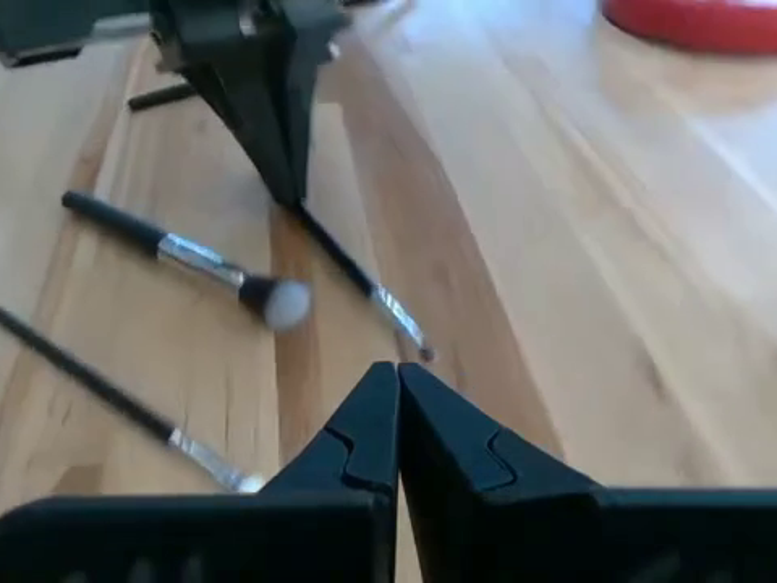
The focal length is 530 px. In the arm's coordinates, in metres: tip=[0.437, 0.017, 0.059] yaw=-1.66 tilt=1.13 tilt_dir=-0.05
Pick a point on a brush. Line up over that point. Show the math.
Brush: at (275, 298)
Spot straight below the gripper: (407, 508)
Gap right in the picture ≈ -0.045 m
Gap up in the picture ≈ 0.075 m
Picture right, in the arm's axes = (cos(yaw), sin(yaw)) = (cos(-1.66), sin(-1.66)) = (-0.089, -0.996)
Picture up, in the arm's axes = (-sin(yaw), cos(yaw)) = (0.996, -0.089)
Move = gap right · picture right + gap up · picture up = -0.045 · (-0.089, -0.996) + 0.075 · (0.996, -0.089) = (0.079, 0.038) m
Goal = tip + move = (0.437, 0.017) + (0.079, 0.038) = (0.516, 0.055) m
Length of the move = √(0.079² + 0.038²) = 0.088 m
Lined up before moving (within 0.02 m)? 0.088 ≥ 0.02, so no
